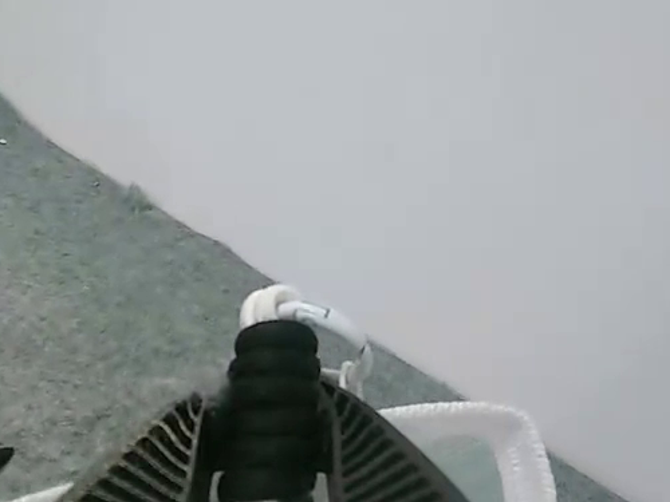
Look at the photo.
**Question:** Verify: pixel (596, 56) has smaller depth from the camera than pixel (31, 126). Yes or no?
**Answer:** Yes

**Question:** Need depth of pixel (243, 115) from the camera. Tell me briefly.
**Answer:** Around 48.3 centimeters.

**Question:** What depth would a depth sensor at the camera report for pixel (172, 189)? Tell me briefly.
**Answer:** Its depth is about 53.5 centimeters.

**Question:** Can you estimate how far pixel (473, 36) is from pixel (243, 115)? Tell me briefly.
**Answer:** Estimated: 18.7 centimeters.

